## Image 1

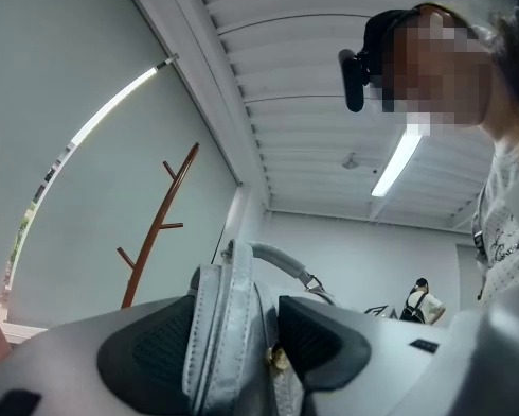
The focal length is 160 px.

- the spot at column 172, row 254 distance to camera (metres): 1.1
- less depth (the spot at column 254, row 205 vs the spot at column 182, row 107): spot at column 182, row 107
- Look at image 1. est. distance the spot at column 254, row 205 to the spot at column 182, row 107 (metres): 1.6
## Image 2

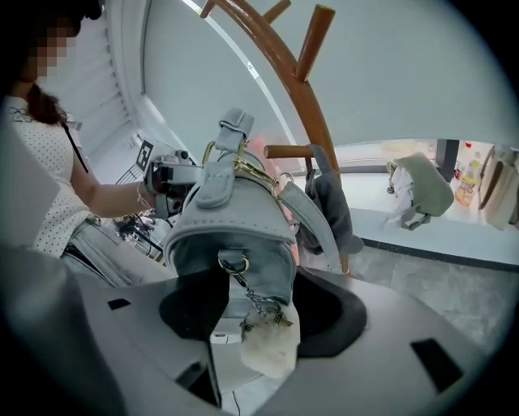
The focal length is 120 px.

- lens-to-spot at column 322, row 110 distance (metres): 0.4
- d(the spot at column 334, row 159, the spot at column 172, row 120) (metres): 2.0
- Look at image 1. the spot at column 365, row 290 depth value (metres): 2.1
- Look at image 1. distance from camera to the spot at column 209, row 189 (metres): 1.6
